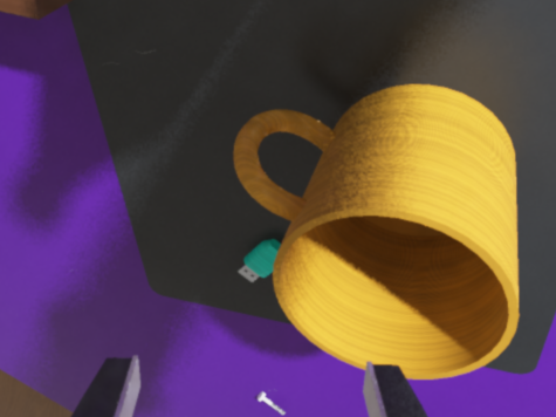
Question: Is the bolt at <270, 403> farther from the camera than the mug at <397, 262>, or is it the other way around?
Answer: the bolt

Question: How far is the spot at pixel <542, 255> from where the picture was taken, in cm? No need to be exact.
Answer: 29 centimeters

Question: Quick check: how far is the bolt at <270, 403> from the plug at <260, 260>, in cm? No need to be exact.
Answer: 17 centimeters

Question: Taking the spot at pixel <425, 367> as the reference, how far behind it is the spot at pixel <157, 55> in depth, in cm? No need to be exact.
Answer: 5 centimeters

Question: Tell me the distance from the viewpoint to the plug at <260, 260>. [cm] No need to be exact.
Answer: 34 centimeters

